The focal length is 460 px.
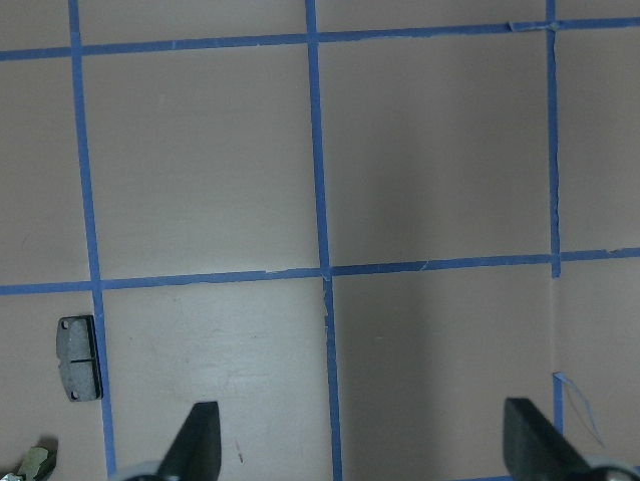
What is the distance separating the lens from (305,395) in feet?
1.62

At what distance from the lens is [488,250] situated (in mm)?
487

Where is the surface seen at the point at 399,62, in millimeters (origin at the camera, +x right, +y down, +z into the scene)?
(82, -182, 475)

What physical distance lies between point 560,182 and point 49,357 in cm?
56.7

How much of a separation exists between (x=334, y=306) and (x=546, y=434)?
37.2 cm

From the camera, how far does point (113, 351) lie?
19.31 inches

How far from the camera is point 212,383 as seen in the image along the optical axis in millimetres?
493

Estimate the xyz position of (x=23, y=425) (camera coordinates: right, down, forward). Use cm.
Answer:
(-31.5, 19.6, 49.4)

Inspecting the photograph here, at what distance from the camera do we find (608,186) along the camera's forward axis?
48.4 centimetres

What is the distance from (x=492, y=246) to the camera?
19.17 inches

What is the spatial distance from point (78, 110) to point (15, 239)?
14.9cm

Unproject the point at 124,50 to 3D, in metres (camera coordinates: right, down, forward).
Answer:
(-0.198, -0.193, 0.472)

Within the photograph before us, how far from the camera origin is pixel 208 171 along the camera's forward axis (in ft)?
1.57

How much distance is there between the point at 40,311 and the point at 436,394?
0.43 m

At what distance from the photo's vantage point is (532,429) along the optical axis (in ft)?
0.41

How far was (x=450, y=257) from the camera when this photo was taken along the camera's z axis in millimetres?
487

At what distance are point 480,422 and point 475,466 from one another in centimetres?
4.9

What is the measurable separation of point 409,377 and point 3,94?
512 millimetres
